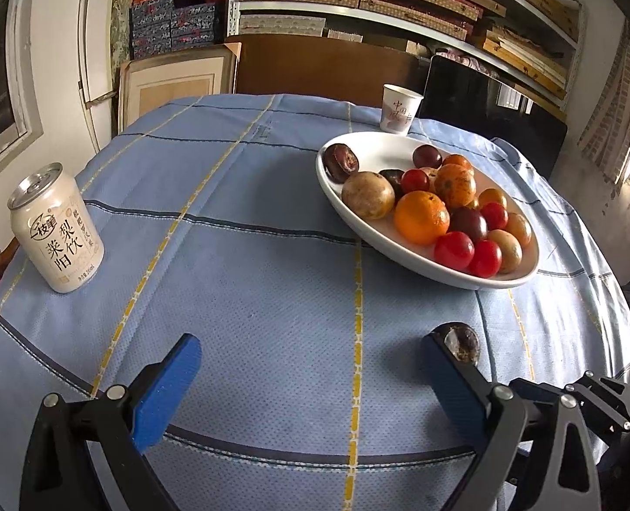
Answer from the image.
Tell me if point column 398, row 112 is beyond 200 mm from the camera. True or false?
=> true
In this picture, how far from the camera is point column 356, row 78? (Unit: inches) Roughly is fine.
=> 41 in
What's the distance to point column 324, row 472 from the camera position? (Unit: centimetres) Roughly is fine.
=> 11 cm
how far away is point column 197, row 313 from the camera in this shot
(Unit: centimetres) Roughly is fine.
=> 16 cm
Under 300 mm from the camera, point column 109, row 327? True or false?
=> true
